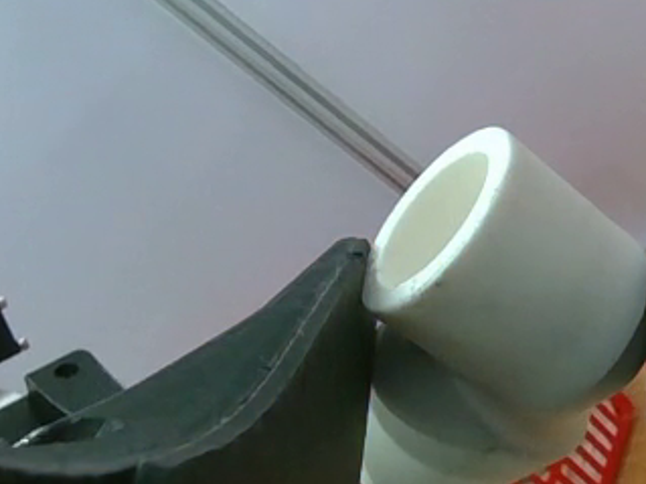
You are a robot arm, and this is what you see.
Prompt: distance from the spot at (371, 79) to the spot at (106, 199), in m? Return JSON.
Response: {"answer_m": 0.288}

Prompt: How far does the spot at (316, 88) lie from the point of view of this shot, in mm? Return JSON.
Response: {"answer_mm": 985}

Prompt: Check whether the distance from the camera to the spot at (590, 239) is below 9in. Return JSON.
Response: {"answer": true}

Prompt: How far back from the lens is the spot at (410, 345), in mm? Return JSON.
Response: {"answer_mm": 131}

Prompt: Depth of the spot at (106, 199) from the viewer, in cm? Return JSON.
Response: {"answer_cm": 89.0}

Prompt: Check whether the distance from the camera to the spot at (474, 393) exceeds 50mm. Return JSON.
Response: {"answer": true}

